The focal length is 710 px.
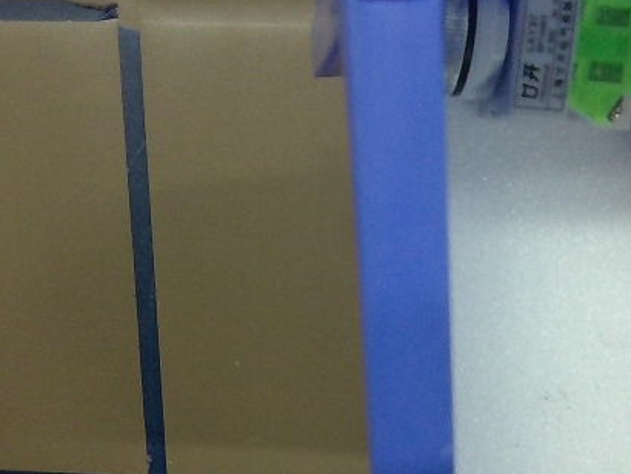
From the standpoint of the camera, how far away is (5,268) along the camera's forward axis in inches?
14.63

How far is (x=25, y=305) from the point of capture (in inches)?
14.70

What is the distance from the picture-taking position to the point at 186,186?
352mm

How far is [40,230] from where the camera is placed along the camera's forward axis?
365 mm

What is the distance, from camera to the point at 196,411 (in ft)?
1.22

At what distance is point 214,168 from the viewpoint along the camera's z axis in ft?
1.14

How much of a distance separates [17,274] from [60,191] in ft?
0.16

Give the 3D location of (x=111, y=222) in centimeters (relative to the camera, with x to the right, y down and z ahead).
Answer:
(-10.0, -0.7, 36.0)

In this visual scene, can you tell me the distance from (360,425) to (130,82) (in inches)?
7.96

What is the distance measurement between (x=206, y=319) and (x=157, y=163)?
80 mm

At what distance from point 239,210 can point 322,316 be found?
6.6 cm

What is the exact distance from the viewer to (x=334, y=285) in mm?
351

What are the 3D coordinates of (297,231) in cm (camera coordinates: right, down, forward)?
(-0.8, -0.3, 34.8)

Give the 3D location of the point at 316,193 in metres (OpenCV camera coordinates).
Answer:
(0.001, -0.021, 0.344)

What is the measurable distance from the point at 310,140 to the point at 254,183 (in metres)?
0.03

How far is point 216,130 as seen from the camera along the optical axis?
0.34 m

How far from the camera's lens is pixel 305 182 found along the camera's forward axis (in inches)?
13.53
